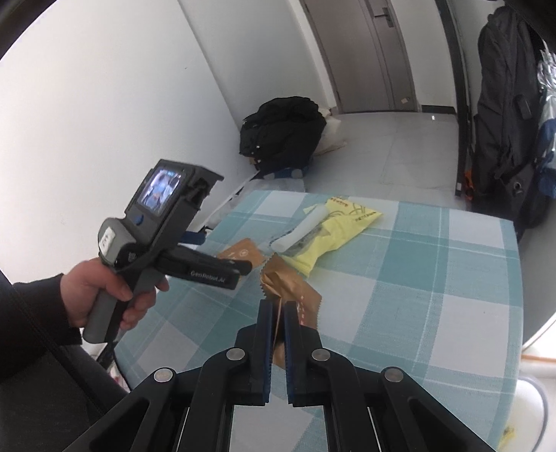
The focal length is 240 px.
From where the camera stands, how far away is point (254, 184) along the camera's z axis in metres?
1.198

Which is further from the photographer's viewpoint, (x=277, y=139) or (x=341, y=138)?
(x=341, y=138)

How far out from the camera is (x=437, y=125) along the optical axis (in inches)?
56.62

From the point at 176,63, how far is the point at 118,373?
1.236 metres

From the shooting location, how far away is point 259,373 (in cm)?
6.8

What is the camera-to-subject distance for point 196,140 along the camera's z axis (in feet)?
3.493

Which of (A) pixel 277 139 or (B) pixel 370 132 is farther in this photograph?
(B) pixel 370 132

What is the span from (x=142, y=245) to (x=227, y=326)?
128mm

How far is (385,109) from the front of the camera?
198.7cm

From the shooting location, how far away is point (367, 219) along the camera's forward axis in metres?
0.265

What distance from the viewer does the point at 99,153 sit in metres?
0.703

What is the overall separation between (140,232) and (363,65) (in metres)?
2.426

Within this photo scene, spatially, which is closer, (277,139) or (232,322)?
(232,322)

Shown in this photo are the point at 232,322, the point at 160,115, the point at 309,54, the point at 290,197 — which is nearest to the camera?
the point at 232,322

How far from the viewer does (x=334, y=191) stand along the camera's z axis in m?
1.134

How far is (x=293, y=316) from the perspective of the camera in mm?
101

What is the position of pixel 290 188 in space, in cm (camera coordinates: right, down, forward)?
(5.8, -17.9, 110.2)

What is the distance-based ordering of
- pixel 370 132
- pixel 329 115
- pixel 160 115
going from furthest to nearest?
1. pixel 370 132
2. pixel 329 115
3. pixel 160 115

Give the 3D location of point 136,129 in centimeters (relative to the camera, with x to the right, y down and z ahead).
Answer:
(-59.7, -42.5, 81.4)

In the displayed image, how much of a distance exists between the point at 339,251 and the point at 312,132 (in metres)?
0.986

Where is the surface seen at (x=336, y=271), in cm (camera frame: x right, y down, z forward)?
(6.3, 4.8, 24.3)

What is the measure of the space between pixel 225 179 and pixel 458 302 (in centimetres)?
121.4

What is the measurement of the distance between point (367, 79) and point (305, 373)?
2.496m
